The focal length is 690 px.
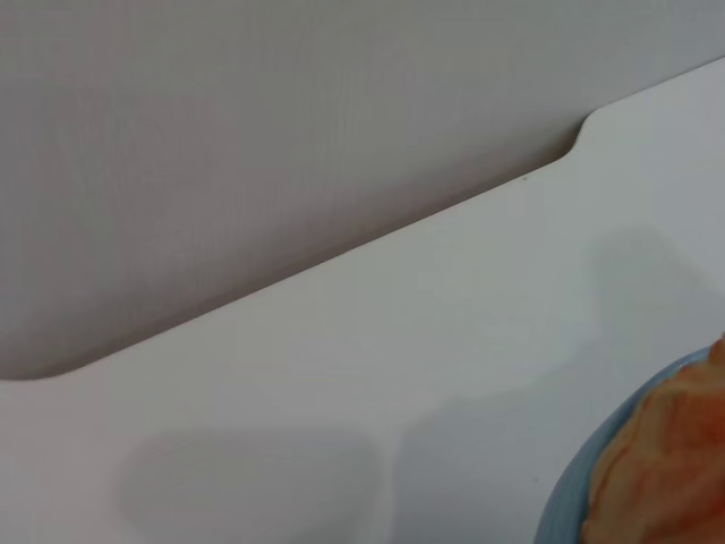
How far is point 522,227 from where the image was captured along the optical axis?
0.386 meters

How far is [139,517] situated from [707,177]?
369 mm

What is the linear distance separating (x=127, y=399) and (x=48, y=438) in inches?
1.34

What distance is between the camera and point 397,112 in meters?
0.339

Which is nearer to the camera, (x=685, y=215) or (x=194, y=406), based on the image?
(x=194, y=406)

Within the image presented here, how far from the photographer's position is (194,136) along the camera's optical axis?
0.921 feet

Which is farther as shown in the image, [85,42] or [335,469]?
[335,469]

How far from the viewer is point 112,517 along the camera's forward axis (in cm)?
27.3

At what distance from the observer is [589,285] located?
1.199 feet

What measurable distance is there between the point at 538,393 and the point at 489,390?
0.023m

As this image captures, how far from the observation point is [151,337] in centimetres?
35.9

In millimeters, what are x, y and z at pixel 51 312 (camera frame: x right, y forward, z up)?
(-134, 308, -17)

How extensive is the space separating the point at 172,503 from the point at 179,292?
108 millimetres

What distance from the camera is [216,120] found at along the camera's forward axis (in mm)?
281

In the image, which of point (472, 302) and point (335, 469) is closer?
point (335, 469)

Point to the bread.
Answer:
[663, 465]

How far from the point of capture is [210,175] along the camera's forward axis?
11.84 inches

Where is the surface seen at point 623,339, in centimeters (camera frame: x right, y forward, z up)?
(13.3, 34.6, -3.2)
